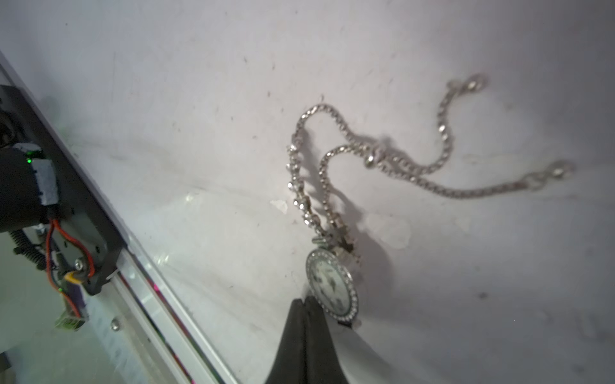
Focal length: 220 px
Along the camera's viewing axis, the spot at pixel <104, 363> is 20.7cm out.
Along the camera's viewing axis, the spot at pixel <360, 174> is 8.1cm out.
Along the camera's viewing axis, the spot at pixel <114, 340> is 19.1cm out.
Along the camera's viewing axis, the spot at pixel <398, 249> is 7.9cm out.
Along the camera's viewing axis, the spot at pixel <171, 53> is 11.2cm out.
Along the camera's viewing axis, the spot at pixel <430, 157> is 7.1cm out.
